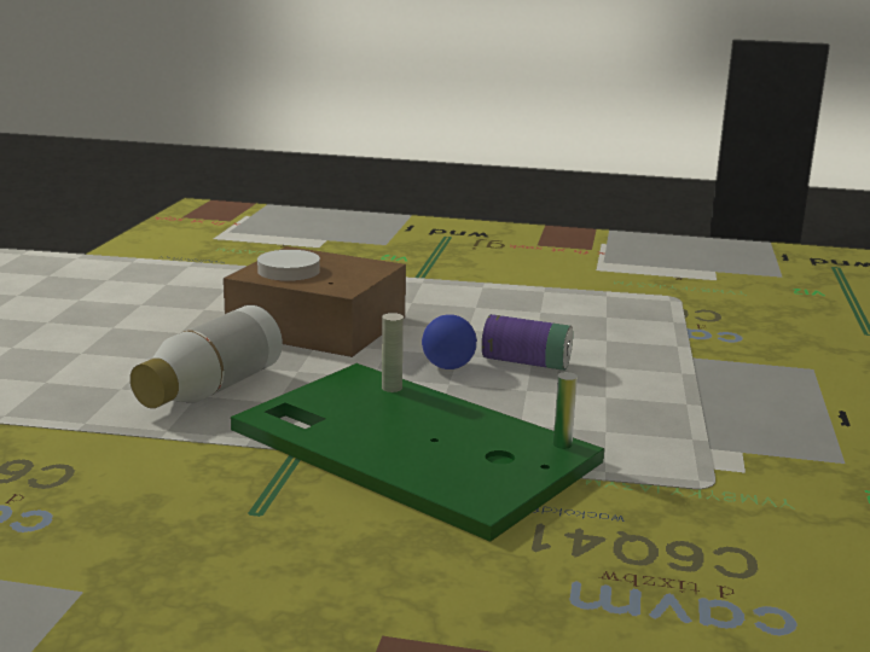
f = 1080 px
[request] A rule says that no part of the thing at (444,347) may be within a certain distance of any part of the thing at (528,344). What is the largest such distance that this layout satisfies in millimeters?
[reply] 5 mm
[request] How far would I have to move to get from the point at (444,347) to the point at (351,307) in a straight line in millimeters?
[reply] 78 mm
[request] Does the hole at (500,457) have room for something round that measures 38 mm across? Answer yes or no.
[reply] No
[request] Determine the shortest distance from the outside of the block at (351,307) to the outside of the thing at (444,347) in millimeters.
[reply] 52 mm
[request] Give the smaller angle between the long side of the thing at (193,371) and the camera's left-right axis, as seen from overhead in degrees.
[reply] 59°
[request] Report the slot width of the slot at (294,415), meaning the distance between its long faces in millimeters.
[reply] 19 mm
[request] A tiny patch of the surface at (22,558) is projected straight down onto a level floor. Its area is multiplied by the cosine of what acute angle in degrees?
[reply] 0°
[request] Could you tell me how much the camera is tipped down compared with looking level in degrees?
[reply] 21°
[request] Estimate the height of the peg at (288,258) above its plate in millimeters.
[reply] 10 mm
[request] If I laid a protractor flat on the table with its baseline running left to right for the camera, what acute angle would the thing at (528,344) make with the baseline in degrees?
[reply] 20°
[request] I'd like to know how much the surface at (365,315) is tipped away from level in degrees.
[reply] 90°
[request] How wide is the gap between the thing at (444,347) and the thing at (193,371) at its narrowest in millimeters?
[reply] 100 mm
